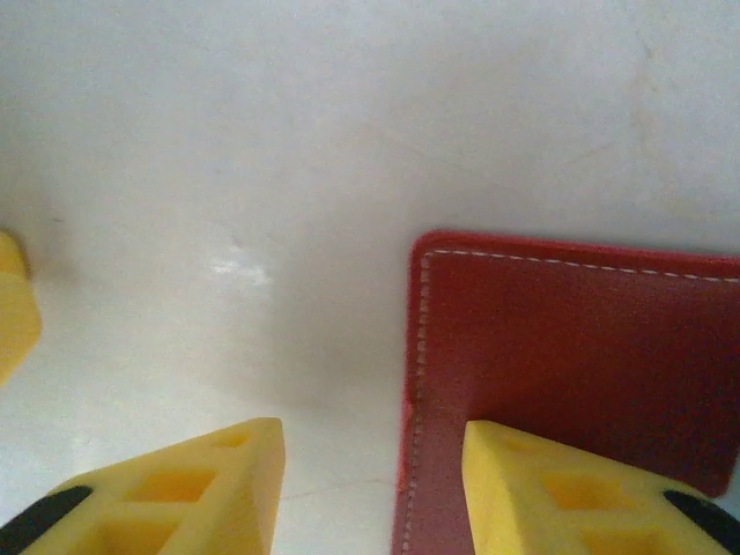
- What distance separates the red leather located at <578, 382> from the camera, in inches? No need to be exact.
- Its depth is about 3 in.
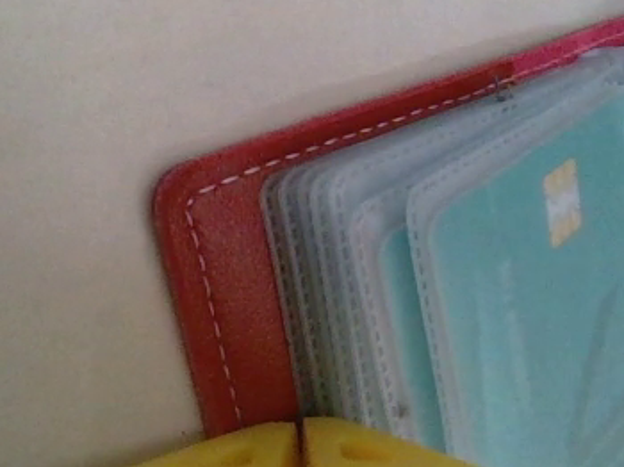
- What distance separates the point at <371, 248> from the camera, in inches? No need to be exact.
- Its depth is about 3 in.
